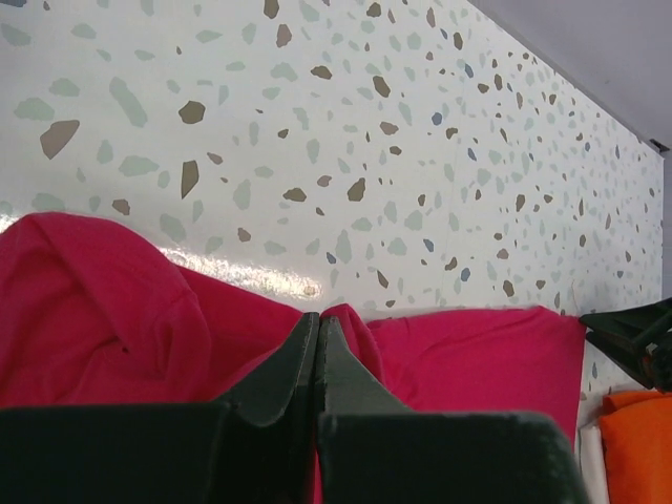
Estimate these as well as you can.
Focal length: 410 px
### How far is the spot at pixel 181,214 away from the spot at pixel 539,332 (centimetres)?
39.8

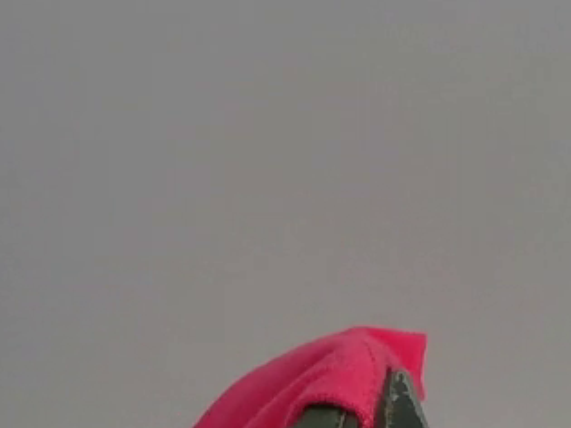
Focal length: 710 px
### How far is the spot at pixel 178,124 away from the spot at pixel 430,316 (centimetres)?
21.0

